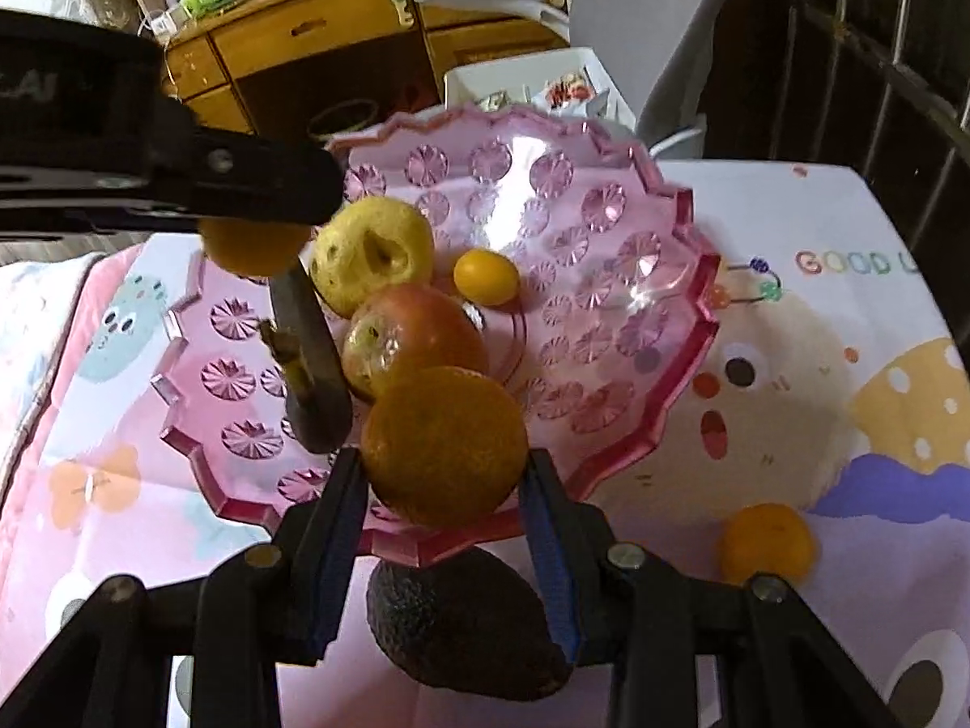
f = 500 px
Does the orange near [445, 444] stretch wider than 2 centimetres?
yes

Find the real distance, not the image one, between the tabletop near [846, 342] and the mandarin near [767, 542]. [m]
Roughly 0.146 metres in a straight line.

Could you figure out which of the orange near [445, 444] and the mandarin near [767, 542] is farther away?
The more distant is the mandarin.

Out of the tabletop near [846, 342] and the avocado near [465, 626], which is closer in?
The avocado is closer.

